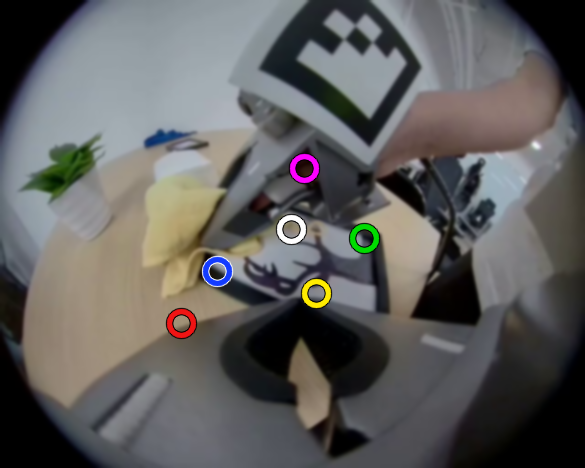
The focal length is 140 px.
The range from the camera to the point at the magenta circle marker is 72 mm.
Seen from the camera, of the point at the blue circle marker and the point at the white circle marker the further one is the point at the white circle marker.
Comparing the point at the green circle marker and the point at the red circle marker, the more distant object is the point at the green circle marker.
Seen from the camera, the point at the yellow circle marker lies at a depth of 123 mm.
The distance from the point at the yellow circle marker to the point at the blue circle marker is 97 mm.
